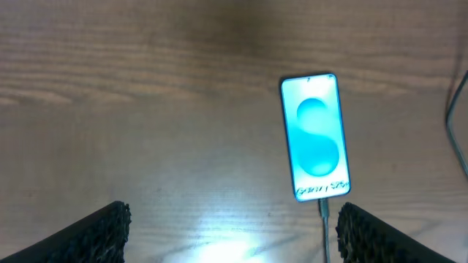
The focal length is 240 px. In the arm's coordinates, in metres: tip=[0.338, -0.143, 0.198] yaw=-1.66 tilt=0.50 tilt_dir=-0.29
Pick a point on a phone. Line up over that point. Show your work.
Phone: at (309, 93)
Spot straight below the gripper: (216, 164)
Offset right in the image ≈ 0.116 m
Offset up in the image ≈ 0.091 m
Image right, in the arm's axes = (cos(yaw), sin(yaw)) = (cos(-1.66), sin(-1.66)) = (-0.089, -0.996)
Image up, in the arm's axes = (-sin(yaw), cos(yaw)) = (0.996, -0.089)
Move = offset right × image right + offset up × image up = 0.116 × (-0.089, -0.996) + 0.091 × (0.996, -0.089) = (0.080, -0.124) m
Target = tip + move = (0.338, -0.143) + (0.080, -0.124) = (0.418, -0.267) m
Length of the move = √(0.080² + (-0.124)²) = 0.148 m
Lined up to begin with (within 0.02 m)? 0.148 ≥ 0.02, so no
